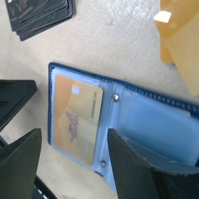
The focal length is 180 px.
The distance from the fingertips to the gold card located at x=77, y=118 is 1.1 inches.
